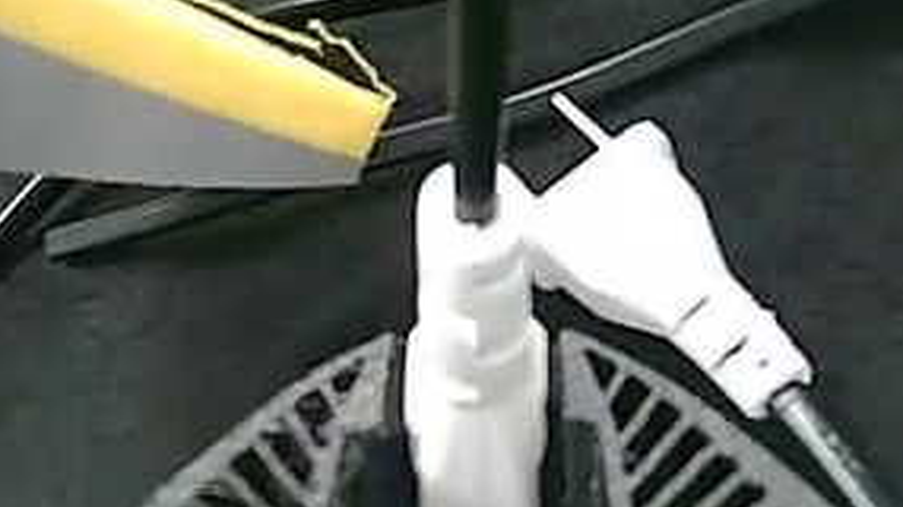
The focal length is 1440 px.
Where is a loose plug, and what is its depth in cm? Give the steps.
Pixel: (644, 255)
Endpoints: (584, 306), (711, 228)
Apparent size = √((711 − 584)² + (306 − 228)²) = 149 px
Real size ≈ 1.9 cm
Distance from the camera = focal length × real size ÷ apparent size = 1440 × 1.9 ÷ 149 = 18.4 cm
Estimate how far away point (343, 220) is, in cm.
20.4
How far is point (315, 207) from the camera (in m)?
0.207
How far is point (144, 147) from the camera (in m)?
0.161
